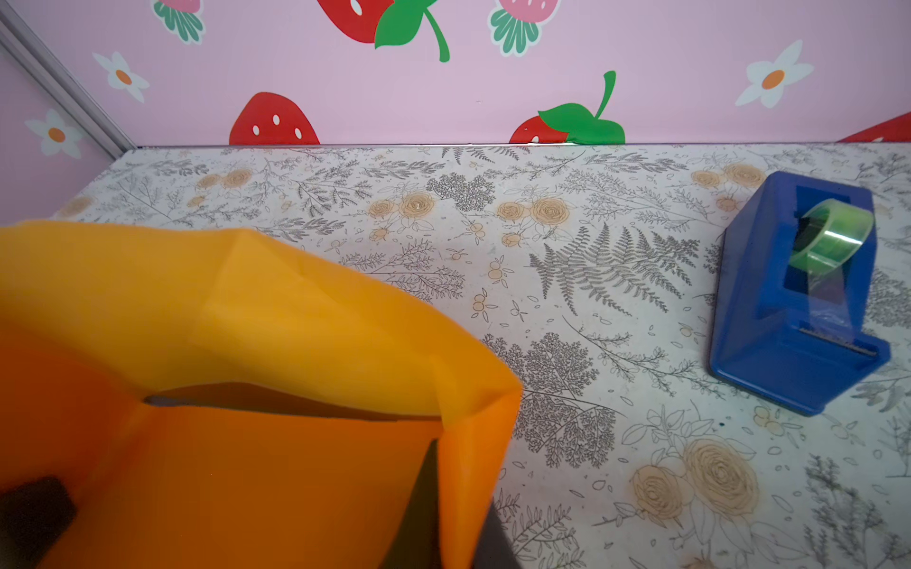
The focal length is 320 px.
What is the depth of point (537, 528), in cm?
19.0
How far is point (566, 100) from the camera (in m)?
0.400
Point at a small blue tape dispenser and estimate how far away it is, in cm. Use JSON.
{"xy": [792, 348], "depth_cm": 18.3}
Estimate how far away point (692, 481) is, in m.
0.196
